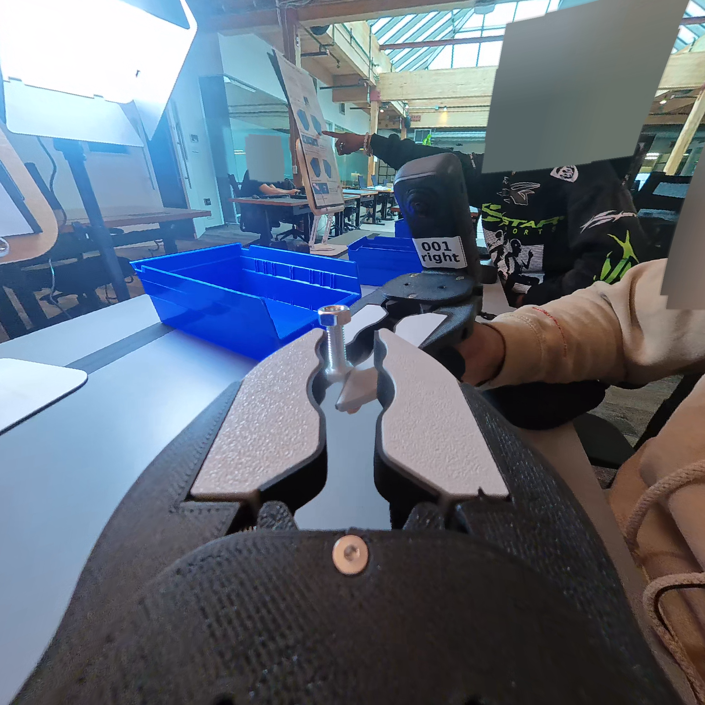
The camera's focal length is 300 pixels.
Q1. What's the camera's distance to the point at (161, 267)?
A: 229.7 centimeters
B: 105.4 centimeters
C: 48.4 centimeters
A1. C: 48.4 centimeters

Q2. How far into the scene is the point at (260, 468), counting from the camera?
A: 12.9 centimeters
B: 24.4 centimeters
C: 3.6 centimeters
D: 6.8 centimeters
A2. D: 6.8 centimeters

Q3. Based on this photo, what's the distance between the point at (219, 35) and the point at (106, 216)?
A: 490.9 centimeters
B: 237.3 centimeters
A3. A: 490.9 centimeters

Q4. Which has more distance from the camera: the point at (106, 216) or the point at (52, 307)?
A: the point at (52, 307)
B: the point at (106, 216)
A4. A: the point at (52, 307)

Q5. Tell me: the point at (609, 430) or the point at (219, 35), which is nearer the camera?
A: the point at (609, 430)
B: the point at (219, 35)
A5. A: the point at (609, 430)

